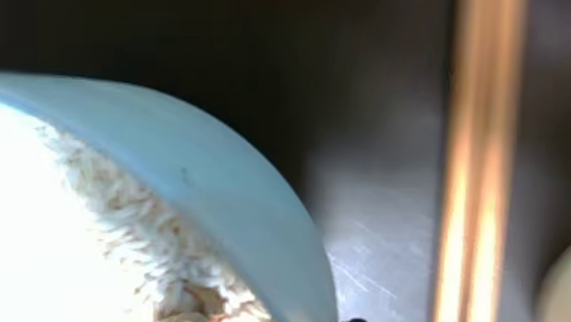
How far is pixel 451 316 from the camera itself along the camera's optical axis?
146 mm

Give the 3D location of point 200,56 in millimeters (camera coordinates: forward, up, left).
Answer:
(130, 27, 22)

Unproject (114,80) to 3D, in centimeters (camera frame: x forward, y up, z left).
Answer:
(13.2, 2.1, 4.4)

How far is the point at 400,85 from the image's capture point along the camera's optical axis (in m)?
0.13

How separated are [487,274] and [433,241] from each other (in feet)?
0.07

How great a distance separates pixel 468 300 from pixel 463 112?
0.06 metres

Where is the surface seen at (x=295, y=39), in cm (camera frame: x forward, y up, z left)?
(12.7, 3.1, -0.3)

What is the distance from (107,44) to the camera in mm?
130

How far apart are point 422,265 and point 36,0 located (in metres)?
0.13

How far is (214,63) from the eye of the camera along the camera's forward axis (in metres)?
0.13

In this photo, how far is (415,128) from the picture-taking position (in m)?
0.13

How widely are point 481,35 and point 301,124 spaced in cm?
5.3

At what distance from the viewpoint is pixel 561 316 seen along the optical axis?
0.13m

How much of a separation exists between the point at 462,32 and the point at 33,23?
0.11 meters

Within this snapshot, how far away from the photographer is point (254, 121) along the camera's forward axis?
133 mm

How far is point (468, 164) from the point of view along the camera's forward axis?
0.13 m

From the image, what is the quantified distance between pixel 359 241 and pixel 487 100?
53 millimetres

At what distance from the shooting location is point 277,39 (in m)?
0.13
